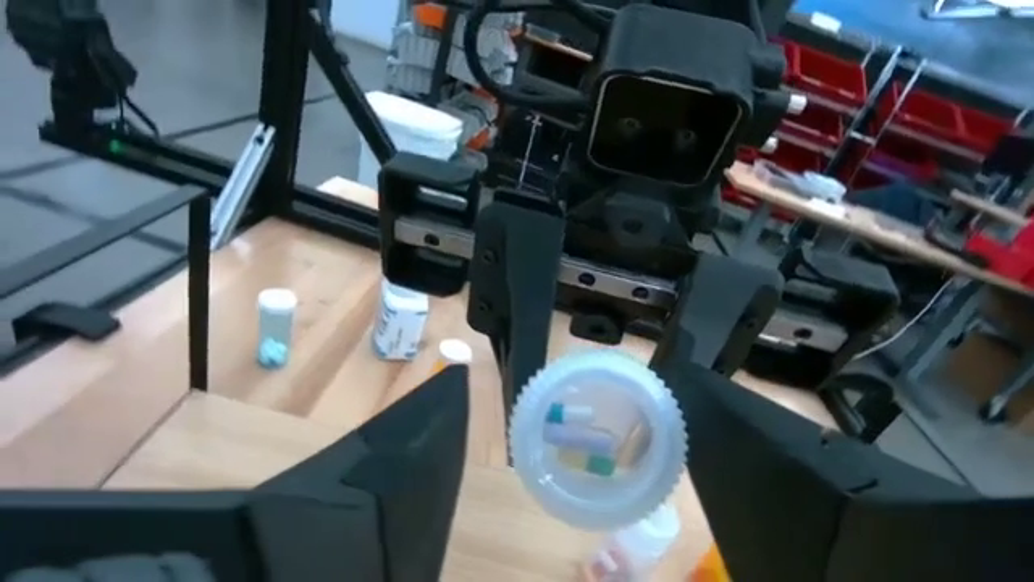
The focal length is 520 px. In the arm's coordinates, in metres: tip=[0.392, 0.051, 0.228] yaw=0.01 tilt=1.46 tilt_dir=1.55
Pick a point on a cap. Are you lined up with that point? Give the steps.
Cap: pixel (598, 429)
Where the gripper would land, going straight down: below the image
Gap right in the image ≈ 0.003 m
Gap up in the image ≈ -0.015 m (as if seen from straight overhead; perspective puts the point's pixel above the landing spot)
Image right, in the arm's axes = (cos(yaw), sin(yaw)) = (cos(0.01), sin(0.01)) = (1.000, 0.010)
Image up, in the arm's axes = (-sin(yaw), cos(yaw)) = (-0.010, 1.000)
Move = gap right * image right + gap up * image up = 0.003 * (1.000, 0.010) + (-0.015) * (-0.010, 1.000) = (0.003, -0.015) m
New position = tip + move = (0.392, 0.051) + (0.003, -0.015) = (0.395, 0.036) m
Length of the move = sqrt(0.003^2 + (-0.015)^2) = 0.015 m
Lined up (within 0.02 m)? 0.015 < 0.02, so yes
